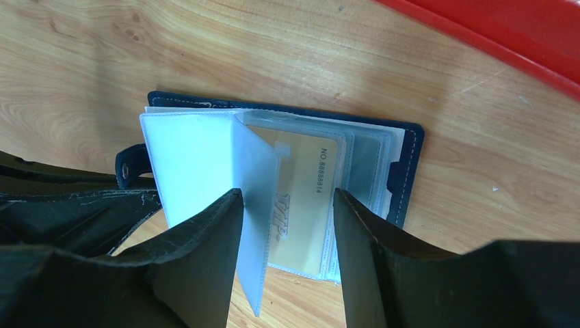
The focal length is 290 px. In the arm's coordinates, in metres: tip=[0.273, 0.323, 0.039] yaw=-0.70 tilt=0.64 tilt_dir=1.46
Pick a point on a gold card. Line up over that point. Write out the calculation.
Gold card: pixel (304, 171)
Spot straight below the gripper: (275, 197)
Offset right in the picture ≈ 0.012 m
Offset up in the picture ≈ 0.013 m
Picture right, in the arm's axes = (cos(yaw), sin(yaw)) = (cos(-0.70), sin(-0.70)) = (0.765, -0.644)
Picture up, in the arm's axes = (-sin(yaw), cos(yaw)) = (0.644, 0.765)
Move = offset right × picture right + offset up × picture up = 0.012 × (0.765, -0.644) + 0.013 × (0.644, 0.765) = (0.018, 0.002) m
New position = tip + move = (0.273, 0.323) + (0.018, 0.002) = (0.291, 0.325) m
Length of the move = √(0.018² + 0.002²) = 0.018 m
Already lined up (within 0.02 m)? 0.018 < 0.02, so yes
